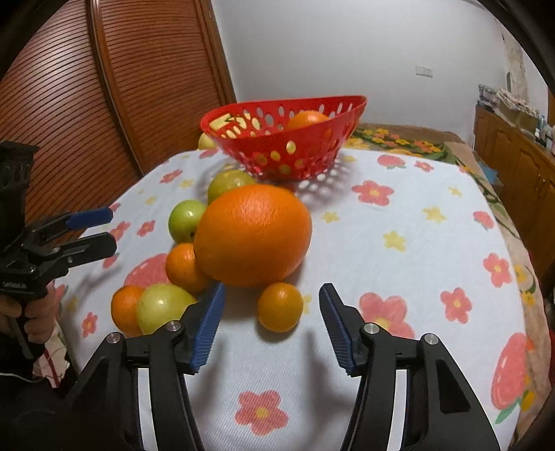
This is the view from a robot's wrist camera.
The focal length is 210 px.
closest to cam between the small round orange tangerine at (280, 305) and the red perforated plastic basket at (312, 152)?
small round orange tangerine
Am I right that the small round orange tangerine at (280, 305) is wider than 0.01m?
Yes.
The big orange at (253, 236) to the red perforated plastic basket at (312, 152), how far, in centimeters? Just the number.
15
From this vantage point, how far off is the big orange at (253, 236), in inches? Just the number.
5
